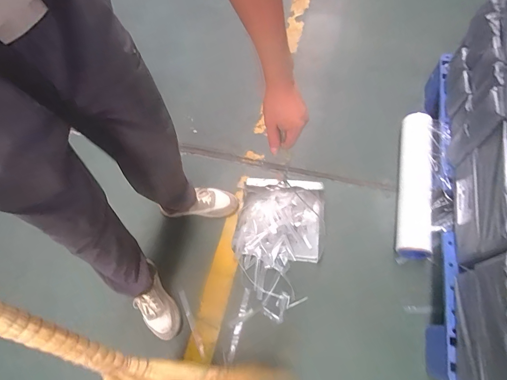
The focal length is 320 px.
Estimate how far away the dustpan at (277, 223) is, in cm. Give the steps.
Opposite edges: (276, 179), (276, 269)
Real span ≈ 28.7 cm
Span in the image = 269 - 179 = 90 px
Depth = focal length * real span / span in the image = 320 * 28.7 / 90 = 102.0 cm
